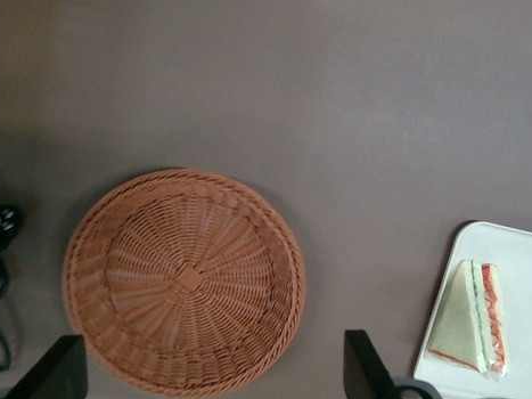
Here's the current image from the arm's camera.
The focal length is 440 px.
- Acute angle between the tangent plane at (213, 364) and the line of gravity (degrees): 49 deg
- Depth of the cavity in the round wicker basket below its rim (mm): 39 millimetres
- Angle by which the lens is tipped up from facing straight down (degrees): 11 deg
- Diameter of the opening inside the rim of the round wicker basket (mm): 273 millimetres
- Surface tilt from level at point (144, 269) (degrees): 1 deg
